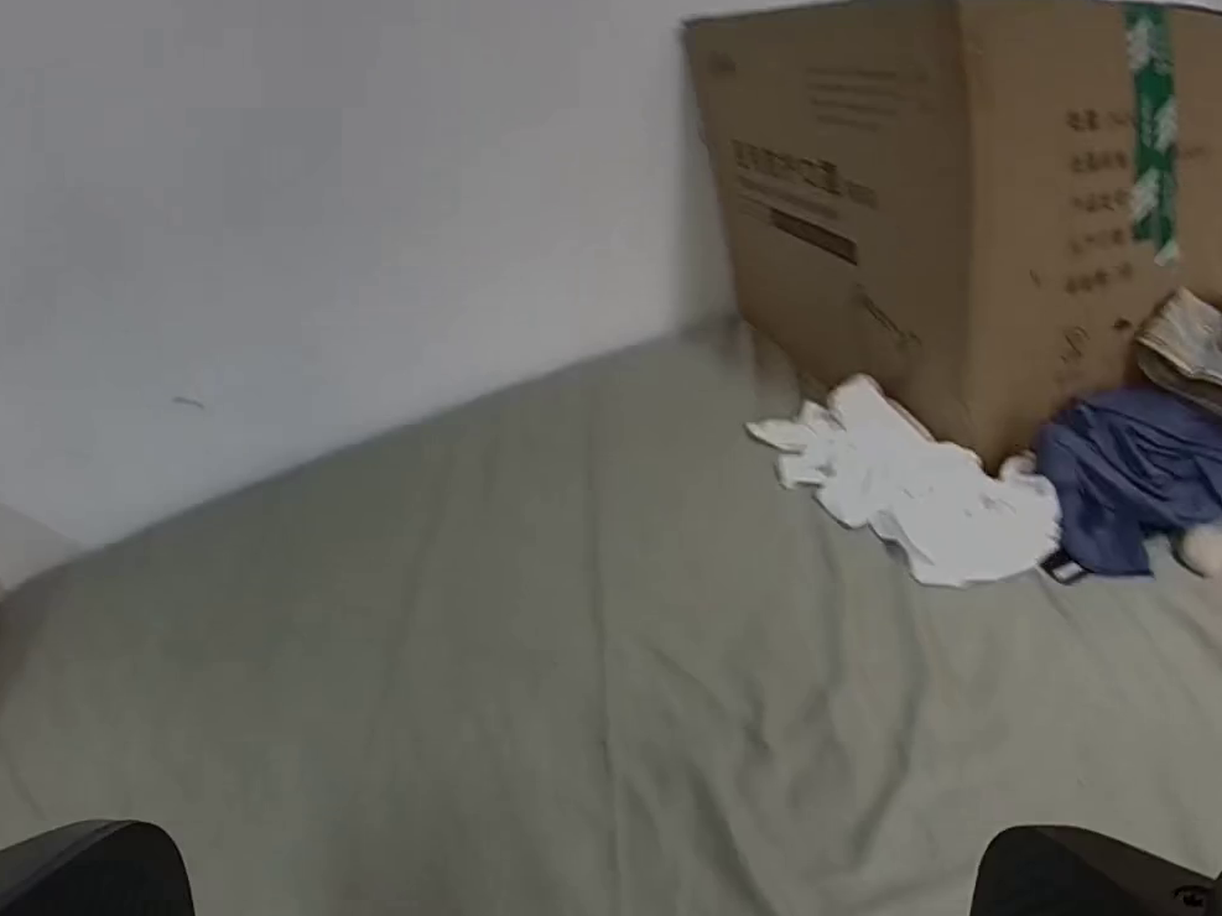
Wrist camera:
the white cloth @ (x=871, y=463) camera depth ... 70 centimeters.
